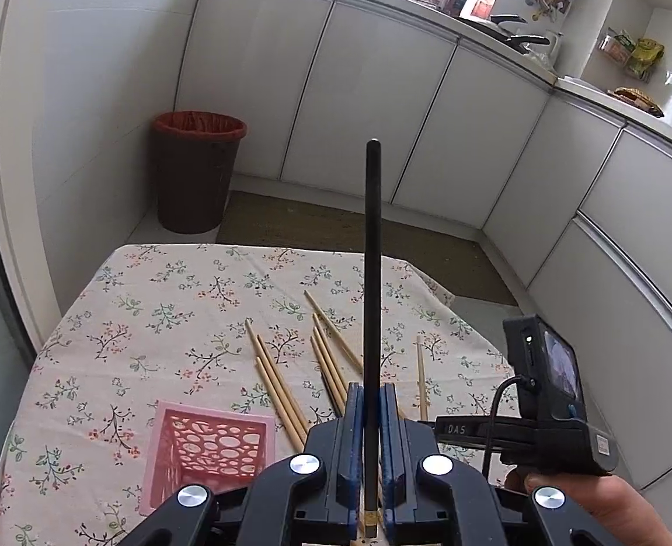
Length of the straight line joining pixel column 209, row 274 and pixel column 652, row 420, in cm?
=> My estimate is 94.3 cm.
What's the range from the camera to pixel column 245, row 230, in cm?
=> It's 105.5 cm away.
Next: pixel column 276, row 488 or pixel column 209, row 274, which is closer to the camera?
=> That's pixel column 276, row 488.
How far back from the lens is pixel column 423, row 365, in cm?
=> That's 43.2 cm.
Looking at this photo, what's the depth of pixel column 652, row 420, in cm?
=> Around 52.9 cm.
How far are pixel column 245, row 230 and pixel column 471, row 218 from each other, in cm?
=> About 85.2 cm apart.
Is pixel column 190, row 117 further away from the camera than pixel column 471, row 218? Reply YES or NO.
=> NO
